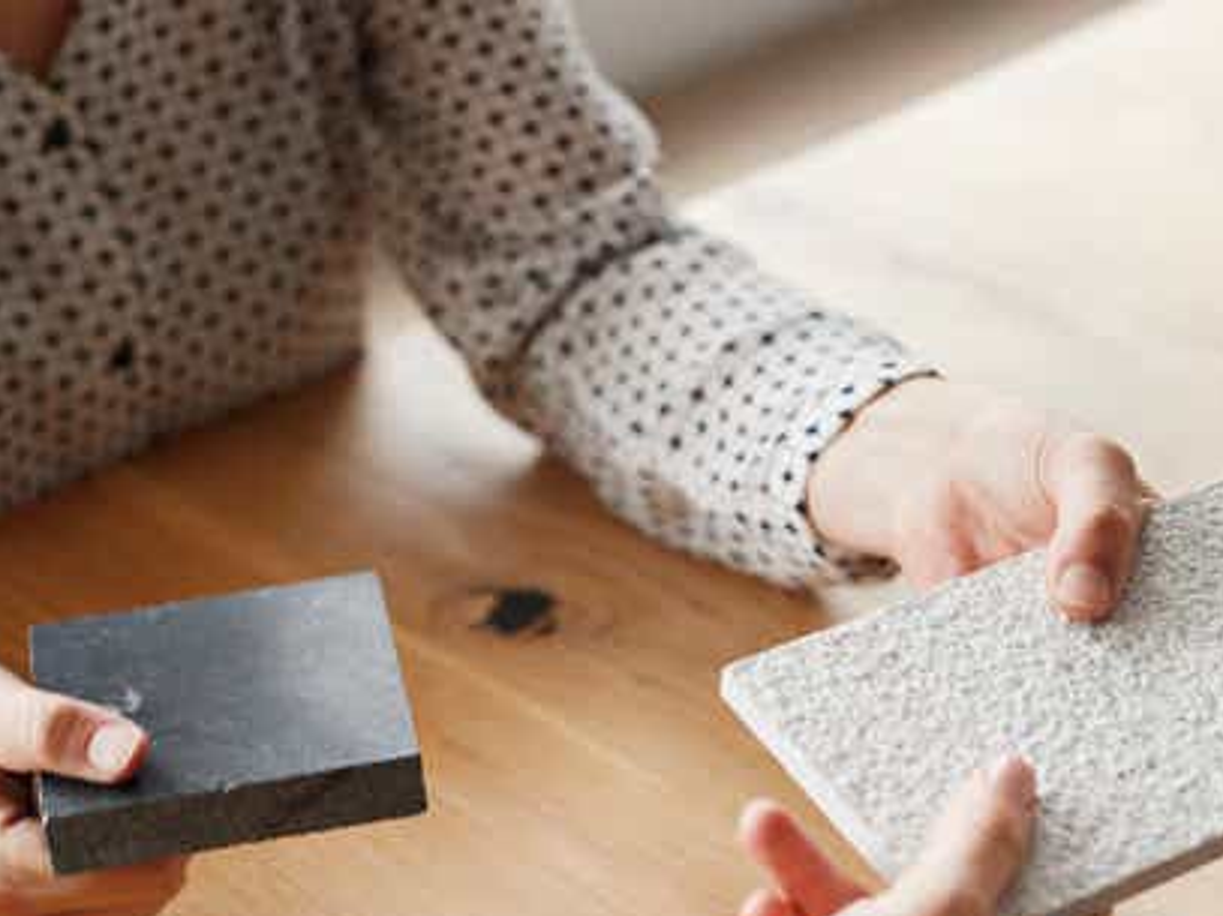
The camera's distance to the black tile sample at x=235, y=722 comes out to 973 mm.
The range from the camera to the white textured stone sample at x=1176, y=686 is 927 mm.
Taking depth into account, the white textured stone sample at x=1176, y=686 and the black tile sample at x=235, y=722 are 249 mm apart.
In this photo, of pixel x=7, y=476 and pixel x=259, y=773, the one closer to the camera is pixel x=259, y=773.
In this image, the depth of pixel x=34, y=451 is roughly 1261 mm.
